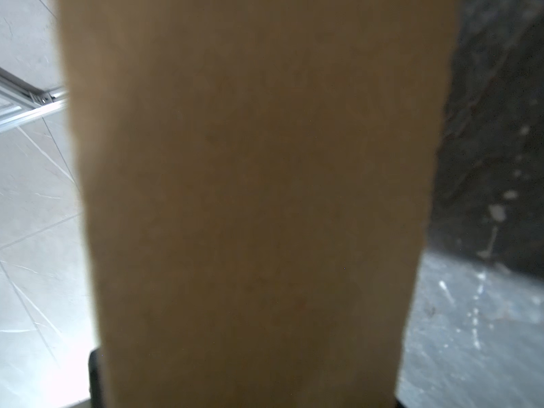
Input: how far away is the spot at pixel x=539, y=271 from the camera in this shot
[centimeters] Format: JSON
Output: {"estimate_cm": 7.2}
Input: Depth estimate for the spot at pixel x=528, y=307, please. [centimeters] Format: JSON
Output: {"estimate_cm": 7.9}
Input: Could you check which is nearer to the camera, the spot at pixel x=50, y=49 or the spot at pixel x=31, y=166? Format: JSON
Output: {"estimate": "spot at pixel x=50, y=49"}
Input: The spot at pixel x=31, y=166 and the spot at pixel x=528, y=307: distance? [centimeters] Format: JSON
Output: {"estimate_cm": 92.2}
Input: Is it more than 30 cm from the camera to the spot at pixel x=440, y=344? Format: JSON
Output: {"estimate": false}
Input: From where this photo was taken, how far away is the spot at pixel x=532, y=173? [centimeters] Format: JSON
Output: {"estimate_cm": 6.4}
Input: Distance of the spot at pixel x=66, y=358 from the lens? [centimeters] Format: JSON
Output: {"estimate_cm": 65.6}
